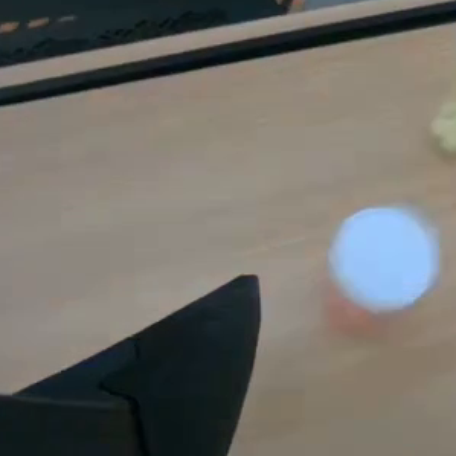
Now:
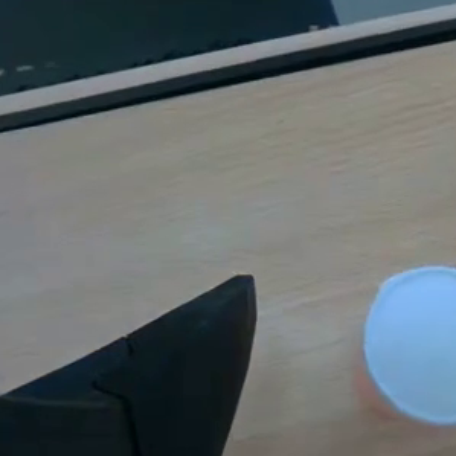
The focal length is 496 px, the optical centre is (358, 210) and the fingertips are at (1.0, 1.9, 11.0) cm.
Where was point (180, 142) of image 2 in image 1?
[174, 114]
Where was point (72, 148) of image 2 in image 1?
[79, 118]
